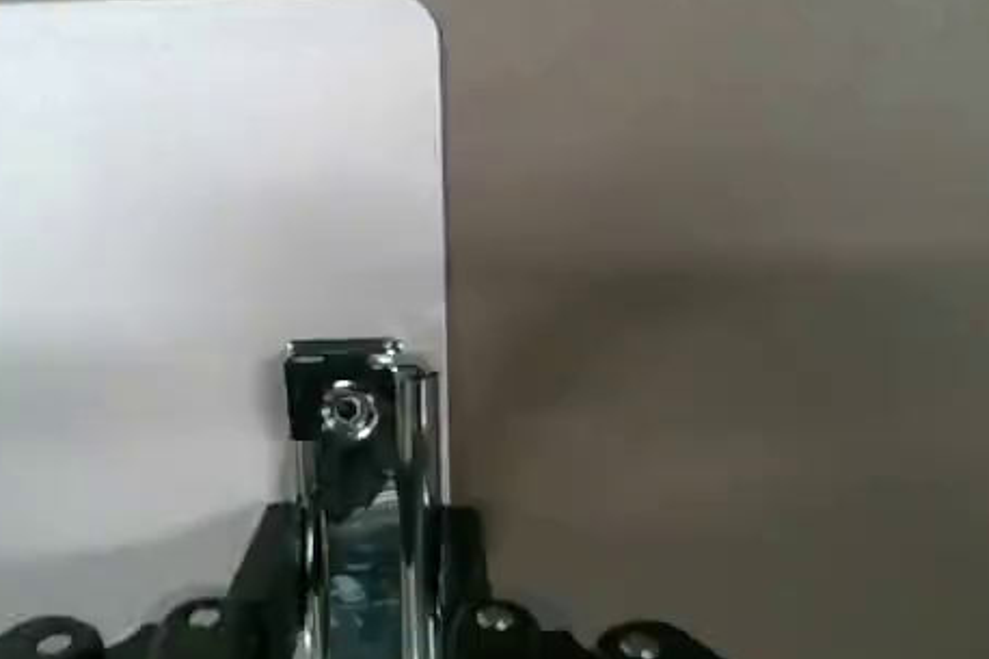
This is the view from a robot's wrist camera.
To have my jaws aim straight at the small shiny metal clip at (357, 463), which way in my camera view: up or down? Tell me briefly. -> Up.
